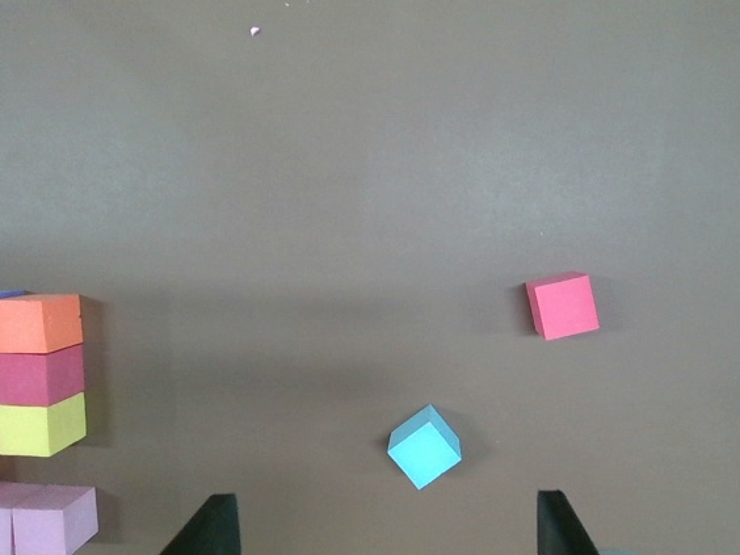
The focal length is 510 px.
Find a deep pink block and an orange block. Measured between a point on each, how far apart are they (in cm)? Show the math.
Deep pink block: at (33, 378), depth ≈ 56.2 cm
Orange block: at (40, 323), depth ≈ 55.3 cm
Gap across the image ≈ 6.3 cm
Depth gap = 56.2 - 55.3 = 0.9 cm
Total distance = √(gap across the image² + depth gap²) = √(6.3² + 0.9²) = 6.4 cm
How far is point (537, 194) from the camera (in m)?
0.585
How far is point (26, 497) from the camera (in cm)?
62.0
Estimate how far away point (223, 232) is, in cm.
59.9
